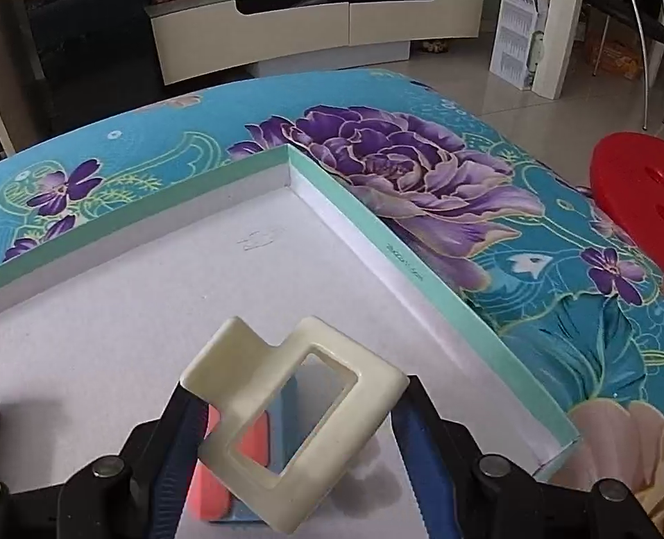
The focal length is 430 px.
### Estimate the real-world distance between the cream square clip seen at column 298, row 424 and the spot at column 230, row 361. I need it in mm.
63

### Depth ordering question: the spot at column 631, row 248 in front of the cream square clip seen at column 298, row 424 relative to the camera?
No

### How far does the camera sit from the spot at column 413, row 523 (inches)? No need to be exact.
6

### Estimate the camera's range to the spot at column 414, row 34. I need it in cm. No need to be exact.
144

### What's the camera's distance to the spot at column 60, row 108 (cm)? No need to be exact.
99

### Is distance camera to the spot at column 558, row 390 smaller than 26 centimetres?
Yes

